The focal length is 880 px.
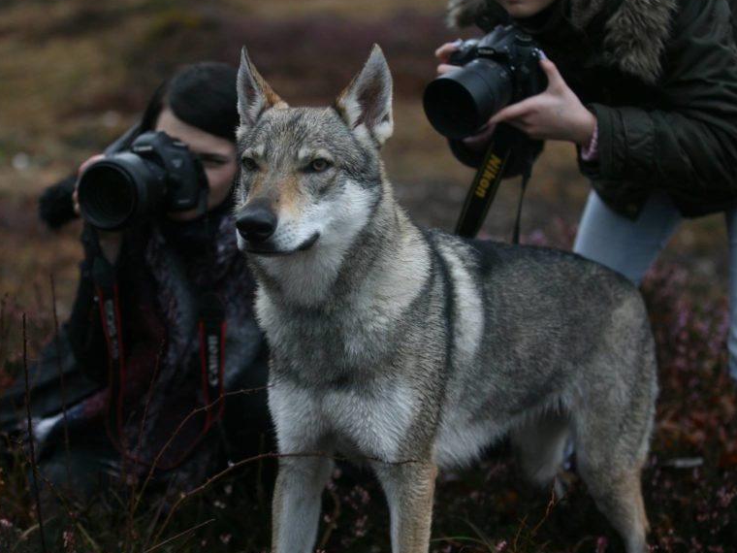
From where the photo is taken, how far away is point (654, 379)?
12.6 feet

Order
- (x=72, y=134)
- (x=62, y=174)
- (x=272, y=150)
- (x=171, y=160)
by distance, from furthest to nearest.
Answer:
(x=72, y=134)
(x=62, y=174)
(x=171, y=160)
(x=272, y=150)

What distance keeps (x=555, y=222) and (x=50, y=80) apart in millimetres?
13434

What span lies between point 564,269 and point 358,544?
1.42m

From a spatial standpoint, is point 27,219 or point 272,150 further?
point 27,219

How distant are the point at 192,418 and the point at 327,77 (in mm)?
12072

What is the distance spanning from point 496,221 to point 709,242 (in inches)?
85.6

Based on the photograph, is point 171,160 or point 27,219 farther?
point 27,219

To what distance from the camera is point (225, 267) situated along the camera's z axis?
3912mm

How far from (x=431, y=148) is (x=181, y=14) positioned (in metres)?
8.51

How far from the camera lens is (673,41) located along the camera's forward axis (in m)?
3.24

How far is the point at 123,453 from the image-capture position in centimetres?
358

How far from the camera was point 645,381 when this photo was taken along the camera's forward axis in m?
3.77

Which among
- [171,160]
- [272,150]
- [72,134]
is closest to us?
[272,150]

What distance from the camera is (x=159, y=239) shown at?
12.7ft

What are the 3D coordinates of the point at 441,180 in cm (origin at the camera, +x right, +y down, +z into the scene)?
(91, -119, 1107)

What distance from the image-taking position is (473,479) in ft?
13.5

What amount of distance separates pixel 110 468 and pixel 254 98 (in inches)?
75.5

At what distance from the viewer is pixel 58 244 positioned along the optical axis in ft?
26.2

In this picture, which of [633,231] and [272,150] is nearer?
[272,150]

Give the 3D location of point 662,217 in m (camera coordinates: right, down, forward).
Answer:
(1.31, -0.26, 3.99)

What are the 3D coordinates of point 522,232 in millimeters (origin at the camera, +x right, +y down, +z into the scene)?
(1289, -371, 7457)

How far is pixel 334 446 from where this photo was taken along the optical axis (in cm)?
320
